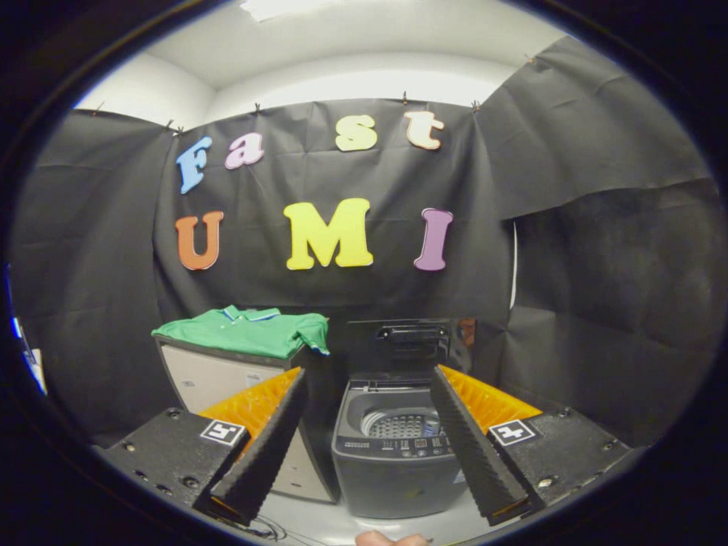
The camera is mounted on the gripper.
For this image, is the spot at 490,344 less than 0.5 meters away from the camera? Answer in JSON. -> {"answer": false}
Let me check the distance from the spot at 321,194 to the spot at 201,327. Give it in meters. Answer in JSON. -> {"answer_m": 0.742}
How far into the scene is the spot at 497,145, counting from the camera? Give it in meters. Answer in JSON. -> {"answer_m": 0.825}
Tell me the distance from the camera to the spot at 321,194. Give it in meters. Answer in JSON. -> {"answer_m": 0.960}
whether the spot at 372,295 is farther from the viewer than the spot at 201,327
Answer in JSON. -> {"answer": true}
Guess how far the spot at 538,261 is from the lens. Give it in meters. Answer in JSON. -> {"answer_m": 0.757}
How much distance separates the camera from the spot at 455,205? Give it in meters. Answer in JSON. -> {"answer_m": 0.970}
